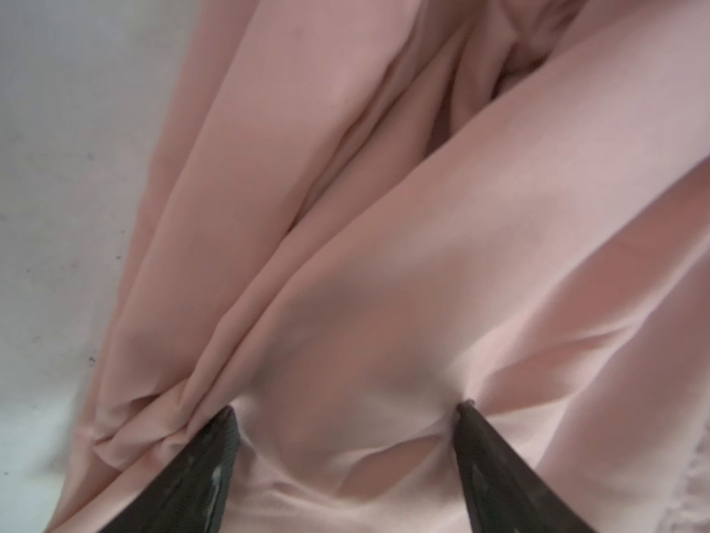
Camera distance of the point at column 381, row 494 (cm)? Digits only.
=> 9.8
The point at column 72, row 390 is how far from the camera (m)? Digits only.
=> 0.095
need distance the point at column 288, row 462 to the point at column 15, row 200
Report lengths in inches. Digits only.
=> 4.0
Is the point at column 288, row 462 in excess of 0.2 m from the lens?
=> No.
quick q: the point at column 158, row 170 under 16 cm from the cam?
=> Yes.
